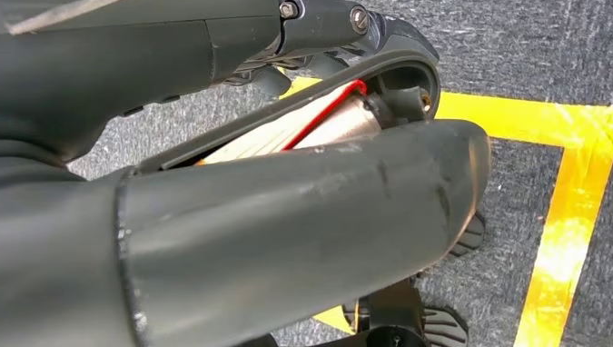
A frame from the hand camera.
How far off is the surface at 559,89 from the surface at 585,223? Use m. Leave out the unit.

0.186

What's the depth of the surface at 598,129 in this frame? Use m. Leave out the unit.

0.481

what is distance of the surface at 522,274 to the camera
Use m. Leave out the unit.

0.566

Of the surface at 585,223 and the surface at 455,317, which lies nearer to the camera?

surface at 585,223

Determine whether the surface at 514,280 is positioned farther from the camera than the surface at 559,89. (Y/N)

Y

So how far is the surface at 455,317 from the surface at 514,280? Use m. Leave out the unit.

0.115

